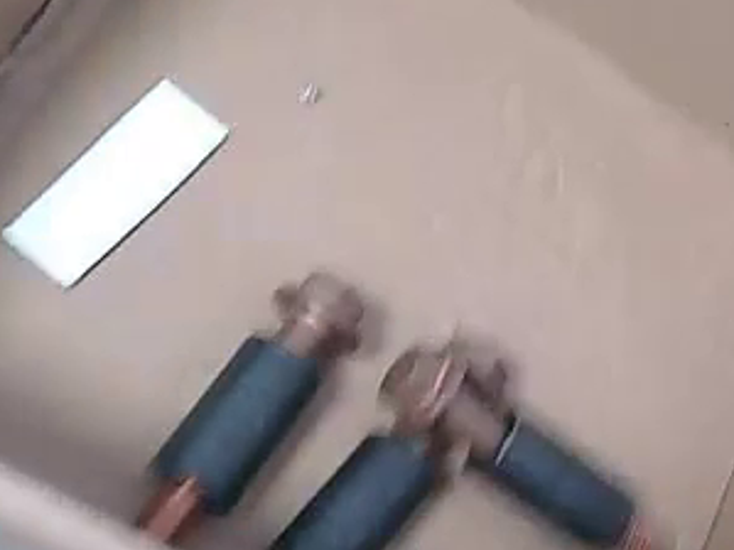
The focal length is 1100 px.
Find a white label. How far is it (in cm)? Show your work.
Position in the image: (163, 141)
Edges: (35, 262), (198, 105)
Size in the image = sqrt((198 - 35)^2 + (262 - 105)^2) = 226 px
Actual size: about 5.0 cm
Depth = focal length * actual size / size in the image = 1100 * 5.0 / 226 = 24.3 cm
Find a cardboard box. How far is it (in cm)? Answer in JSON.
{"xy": [637, 131], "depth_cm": 28.1}
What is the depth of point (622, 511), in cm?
23.8
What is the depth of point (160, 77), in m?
0.24
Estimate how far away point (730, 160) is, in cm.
28.8
